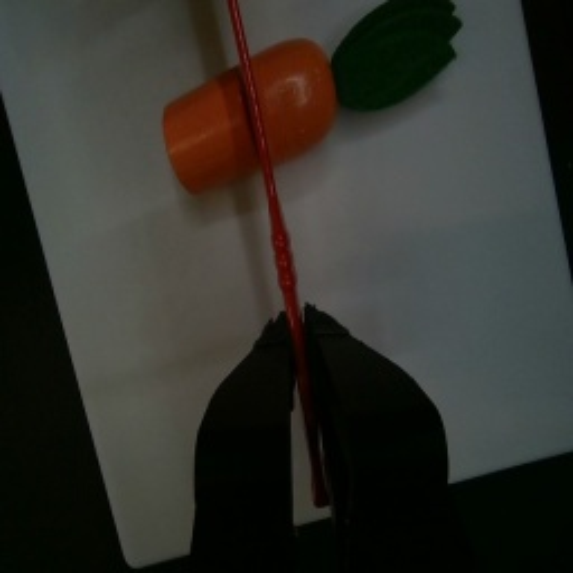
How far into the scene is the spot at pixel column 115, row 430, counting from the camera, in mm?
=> Around 206 mm
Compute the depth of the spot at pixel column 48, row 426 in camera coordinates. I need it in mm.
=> Around 214 mm
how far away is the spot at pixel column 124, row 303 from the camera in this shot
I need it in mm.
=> Around 202 mm
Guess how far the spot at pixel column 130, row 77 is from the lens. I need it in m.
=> Around 0.195 m
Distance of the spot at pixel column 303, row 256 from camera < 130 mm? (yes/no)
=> No
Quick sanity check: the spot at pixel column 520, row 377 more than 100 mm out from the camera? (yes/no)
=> Yes
